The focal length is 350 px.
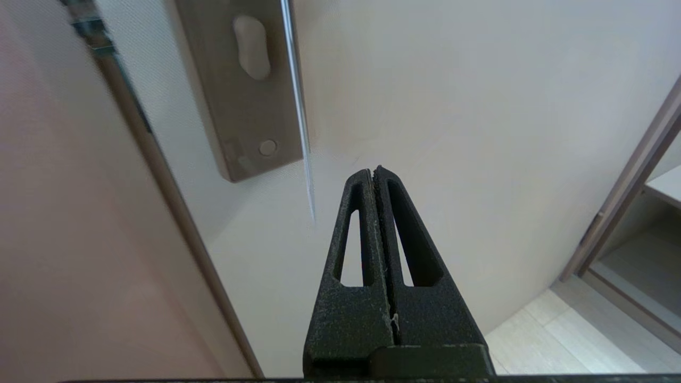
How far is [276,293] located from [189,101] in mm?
255

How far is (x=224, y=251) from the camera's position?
333mm

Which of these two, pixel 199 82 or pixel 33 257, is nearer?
pixel 199 82

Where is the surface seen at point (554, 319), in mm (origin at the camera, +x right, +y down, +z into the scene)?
(605, 351, 975)

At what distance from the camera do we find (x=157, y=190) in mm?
303

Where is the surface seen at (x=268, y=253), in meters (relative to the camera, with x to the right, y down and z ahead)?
(-0.077, 0.060, 0.365)

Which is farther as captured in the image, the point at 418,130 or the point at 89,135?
the point at 418,130

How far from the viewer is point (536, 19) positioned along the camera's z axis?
1.151ft

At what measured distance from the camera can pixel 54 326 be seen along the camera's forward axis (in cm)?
34.6

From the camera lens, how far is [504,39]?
34.7 centimetres

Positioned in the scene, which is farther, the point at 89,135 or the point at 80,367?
the point at 80,367

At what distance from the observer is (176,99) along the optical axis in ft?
0.749

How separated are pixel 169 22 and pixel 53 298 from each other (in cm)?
29.2

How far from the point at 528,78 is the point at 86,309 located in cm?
54.3

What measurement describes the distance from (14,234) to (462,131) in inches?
17.14

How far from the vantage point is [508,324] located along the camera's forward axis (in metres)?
0.980

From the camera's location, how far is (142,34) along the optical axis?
7.82 inches

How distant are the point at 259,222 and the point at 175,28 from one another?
18.2 cm

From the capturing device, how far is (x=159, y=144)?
0.793 feet

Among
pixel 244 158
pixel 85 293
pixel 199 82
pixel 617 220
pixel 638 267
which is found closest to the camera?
pixel 199 82

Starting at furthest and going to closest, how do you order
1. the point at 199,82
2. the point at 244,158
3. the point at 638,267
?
1. the point at 638,267
2. the point at 244,158
3. the point at 199,82

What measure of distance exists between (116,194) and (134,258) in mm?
81

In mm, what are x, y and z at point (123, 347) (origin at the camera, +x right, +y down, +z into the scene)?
(-259, 179, 407)
